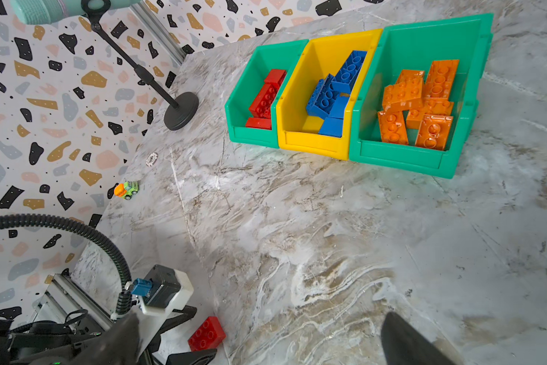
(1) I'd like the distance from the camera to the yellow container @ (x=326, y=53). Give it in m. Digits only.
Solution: 0.427
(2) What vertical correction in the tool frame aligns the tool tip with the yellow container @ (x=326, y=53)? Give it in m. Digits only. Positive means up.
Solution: 0.089
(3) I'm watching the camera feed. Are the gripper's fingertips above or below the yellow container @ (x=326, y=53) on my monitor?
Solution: below
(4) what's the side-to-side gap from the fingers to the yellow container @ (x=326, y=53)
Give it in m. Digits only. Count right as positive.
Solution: 0.109
